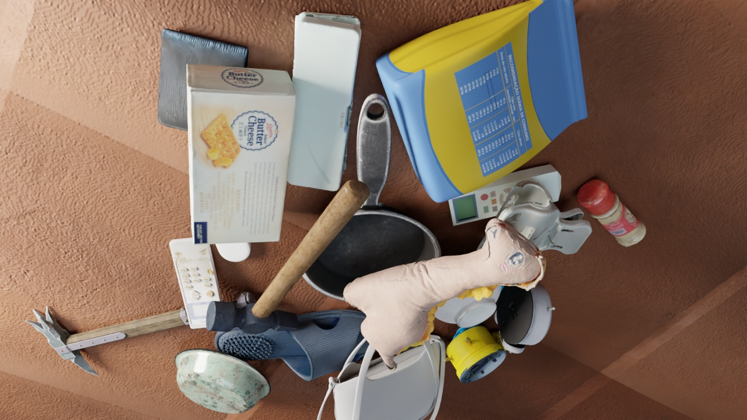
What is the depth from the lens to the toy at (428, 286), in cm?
67.1
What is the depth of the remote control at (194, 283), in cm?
73.6
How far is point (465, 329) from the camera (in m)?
0.81
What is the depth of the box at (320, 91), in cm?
59.4
